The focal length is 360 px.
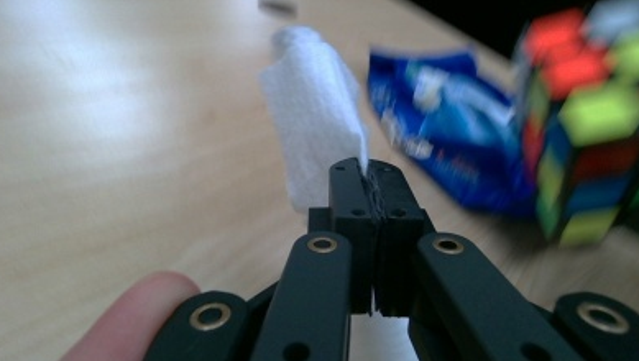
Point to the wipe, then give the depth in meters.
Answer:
[314,110], 0.145 meters

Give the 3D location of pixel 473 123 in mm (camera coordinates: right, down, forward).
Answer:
(118, -43, 270)

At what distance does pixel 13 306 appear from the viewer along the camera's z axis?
13.9 centimetres

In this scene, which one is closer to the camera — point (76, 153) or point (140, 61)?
point (76, 153)

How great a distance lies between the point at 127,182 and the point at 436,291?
0.18m

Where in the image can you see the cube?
(603, 120)

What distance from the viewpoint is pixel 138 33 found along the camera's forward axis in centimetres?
30.5

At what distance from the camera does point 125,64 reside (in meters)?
0.27

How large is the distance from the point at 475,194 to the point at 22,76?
307 mm

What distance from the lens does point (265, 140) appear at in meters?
0.25

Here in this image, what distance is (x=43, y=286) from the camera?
146 mm

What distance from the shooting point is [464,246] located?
7.1cm

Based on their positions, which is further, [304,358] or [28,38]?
[28,38]

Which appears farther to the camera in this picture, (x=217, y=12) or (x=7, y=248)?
(x=217, y=12)

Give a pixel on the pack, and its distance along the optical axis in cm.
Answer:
(457, 125), 27.2 cm

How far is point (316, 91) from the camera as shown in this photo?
0.480 ft

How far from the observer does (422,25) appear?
0.51m

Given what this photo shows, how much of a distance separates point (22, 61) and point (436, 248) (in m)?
0.29

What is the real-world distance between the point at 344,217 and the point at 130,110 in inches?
8.16

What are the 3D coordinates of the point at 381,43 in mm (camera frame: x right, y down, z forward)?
(74, -163, 424)
